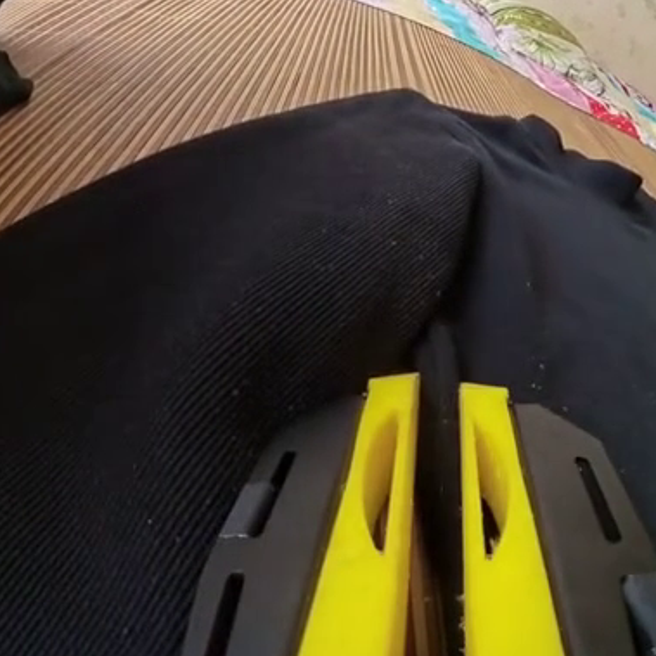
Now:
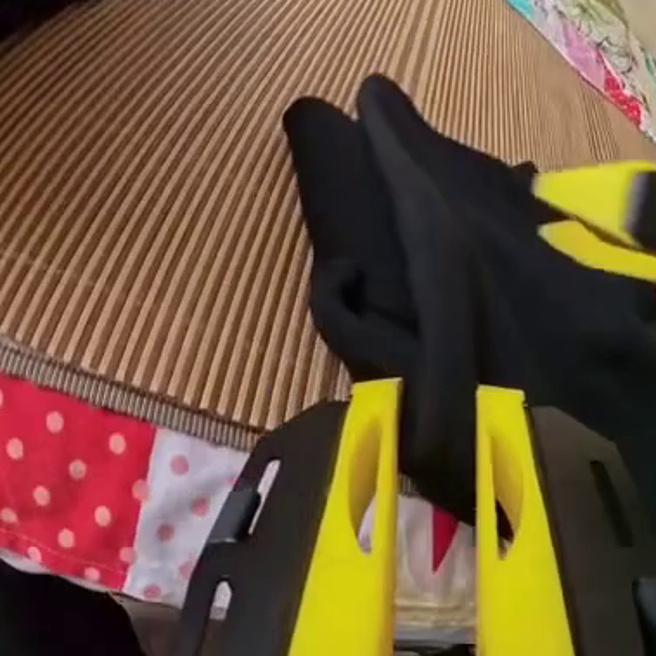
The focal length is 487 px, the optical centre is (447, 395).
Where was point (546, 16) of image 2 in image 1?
[509, 58]
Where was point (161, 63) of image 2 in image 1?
[113, 163]
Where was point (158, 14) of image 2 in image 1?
[98, 109]
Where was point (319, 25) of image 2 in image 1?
[303, 92]
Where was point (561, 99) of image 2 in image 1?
[570, 129]
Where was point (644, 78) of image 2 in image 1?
[617, 96]
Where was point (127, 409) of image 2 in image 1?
out of view
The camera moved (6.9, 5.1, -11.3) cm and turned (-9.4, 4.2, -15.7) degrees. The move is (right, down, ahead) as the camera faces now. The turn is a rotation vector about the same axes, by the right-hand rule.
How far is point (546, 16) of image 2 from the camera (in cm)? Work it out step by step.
Same point in image 1: (509, 58)
Lens distortion: too large to triangulate
Depth by eye ≈ 99.5 cm
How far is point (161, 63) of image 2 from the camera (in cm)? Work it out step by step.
Same point in image 1: (113, 163)
Lens distortion: too large to triangulate
Depth by eye ≈ 28.6 cm
